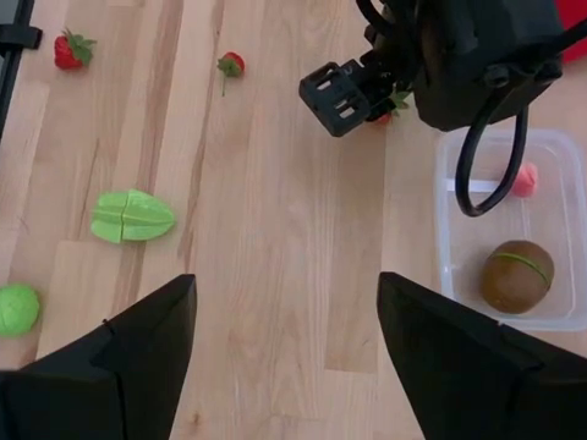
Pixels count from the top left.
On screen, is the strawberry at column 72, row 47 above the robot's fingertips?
yes
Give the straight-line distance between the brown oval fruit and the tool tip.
roughly 31 centimetres
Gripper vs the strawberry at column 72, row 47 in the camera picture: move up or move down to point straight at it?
up
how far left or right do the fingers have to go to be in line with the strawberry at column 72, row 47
20 centimetres to the left
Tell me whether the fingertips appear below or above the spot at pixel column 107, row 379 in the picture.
above
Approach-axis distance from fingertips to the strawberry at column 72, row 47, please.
roughly 37 centimetres
